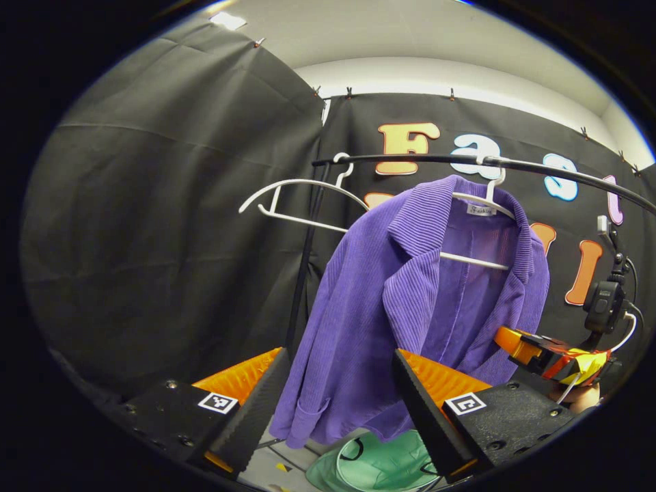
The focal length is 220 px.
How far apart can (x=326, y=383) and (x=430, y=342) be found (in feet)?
0.604

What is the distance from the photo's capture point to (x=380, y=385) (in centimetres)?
23.7

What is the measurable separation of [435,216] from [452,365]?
0.294 meters

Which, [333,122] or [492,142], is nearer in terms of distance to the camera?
[492,142]

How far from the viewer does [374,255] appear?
25.0cm

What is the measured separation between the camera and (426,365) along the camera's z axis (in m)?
0.107

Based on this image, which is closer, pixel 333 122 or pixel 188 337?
pixel 188 337

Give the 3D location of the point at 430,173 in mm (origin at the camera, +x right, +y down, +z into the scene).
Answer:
(398, -329, 746)

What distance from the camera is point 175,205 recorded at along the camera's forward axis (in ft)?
1.578

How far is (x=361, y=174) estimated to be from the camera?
89.2 cm

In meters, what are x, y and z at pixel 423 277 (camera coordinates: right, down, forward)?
(0.101, 0.037, 0.214)

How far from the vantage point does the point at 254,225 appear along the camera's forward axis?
767mm

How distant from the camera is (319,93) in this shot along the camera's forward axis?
1.057m

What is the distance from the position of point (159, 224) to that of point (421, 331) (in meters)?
0.624

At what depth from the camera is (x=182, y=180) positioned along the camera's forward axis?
48.0 cm

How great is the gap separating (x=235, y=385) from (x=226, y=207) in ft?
2.187

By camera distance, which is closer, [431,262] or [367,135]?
[431,262]

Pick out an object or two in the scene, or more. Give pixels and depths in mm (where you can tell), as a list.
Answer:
- empty white hanger (294, 198)
- black rail (427, 158): 322 mm
- purple corduroy jacket (406, 307): 208 mm
- green hamper (379, 466)
